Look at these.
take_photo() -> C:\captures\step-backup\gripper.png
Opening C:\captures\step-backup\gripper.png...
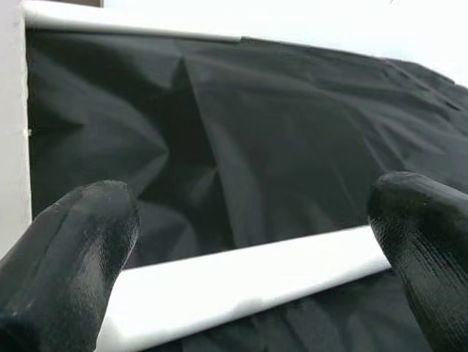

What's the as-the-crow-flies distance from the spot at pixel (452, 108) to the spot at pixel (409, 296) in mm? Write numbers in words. Five hundred seventy millimetres
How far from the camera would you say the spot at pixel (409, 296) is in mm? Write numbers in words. Eighty-seven millimetres
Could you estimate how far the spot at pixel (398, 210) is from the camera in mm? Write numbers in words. Ninety millimetres
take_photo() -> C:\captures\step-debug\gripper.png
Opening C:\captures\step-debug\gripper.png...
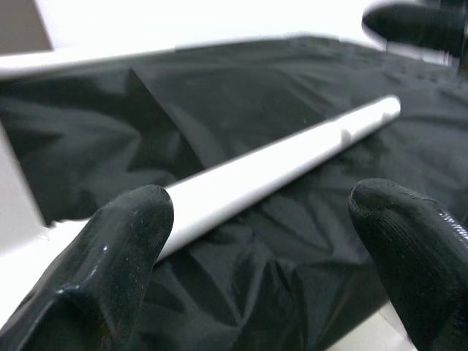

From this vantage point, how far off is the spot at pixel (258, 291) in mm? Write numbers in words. One hundred ninety-one millimetres
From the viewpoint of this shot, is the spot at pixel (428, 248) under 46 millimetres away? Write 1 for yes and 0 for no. 0
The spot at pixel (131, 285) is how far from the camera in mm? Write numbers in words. Sixty-nine millimetres
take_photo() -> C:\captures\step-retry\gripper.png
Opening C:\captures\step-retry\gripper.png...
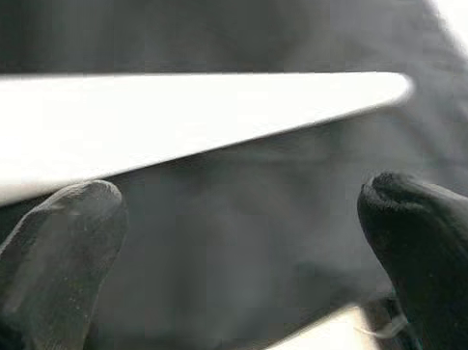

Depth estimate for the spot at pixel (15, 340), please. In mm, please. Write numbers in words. Fifty-six millimetres
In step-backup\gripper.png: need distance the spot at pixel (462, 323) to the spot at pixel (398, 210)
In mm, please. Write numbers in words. Twenty-seven millimetres
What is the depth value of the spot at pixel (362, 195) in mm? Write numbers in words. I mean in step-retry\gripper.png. One hundred three millimetres
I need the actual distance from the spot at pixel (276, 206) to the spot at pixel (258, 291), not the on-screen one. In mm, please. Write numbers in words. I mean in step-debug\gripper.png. Sixty-seven millimetres
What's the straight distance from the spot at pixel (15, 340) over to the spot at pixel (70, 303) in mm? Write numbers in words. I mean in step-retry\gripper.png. Sixteen millimetres
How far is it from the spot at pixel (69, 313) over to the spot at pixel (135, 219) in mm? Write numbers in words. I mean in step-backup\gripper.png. Thirty-five millimetres
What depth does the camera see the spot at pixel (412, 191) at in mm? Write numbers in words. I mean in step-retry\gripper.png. Eighty-four millimetres
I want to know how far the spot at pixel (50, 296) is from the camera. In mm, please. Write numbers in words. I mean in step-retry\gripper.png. Sixty-four millimetres
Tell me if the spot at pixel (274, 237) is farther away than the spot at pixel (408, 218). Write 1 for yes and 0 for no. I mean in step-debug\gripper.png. 1
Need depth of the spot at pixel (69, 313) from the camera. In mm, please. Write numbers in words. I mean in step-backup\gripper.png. Sixty-three millimetres
